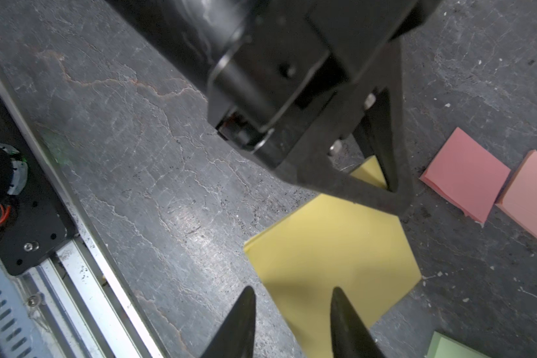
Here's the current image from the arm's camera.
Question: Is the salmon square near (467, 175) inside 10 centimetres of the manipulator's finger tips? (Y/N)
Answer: N

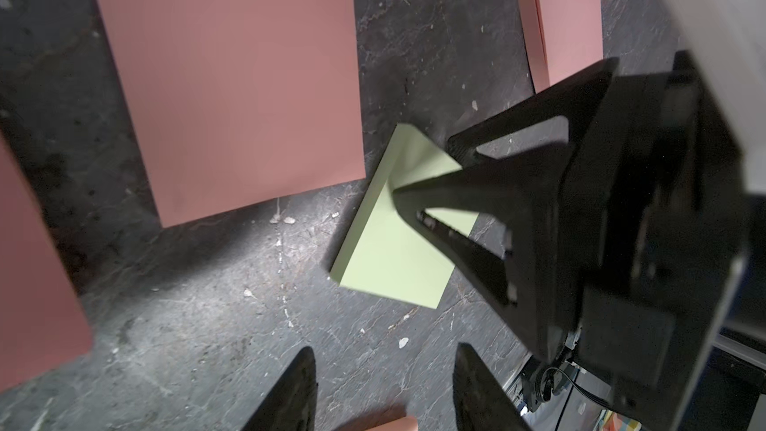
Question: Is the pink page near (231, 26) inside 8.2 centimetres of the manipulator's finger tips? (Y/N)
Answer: N

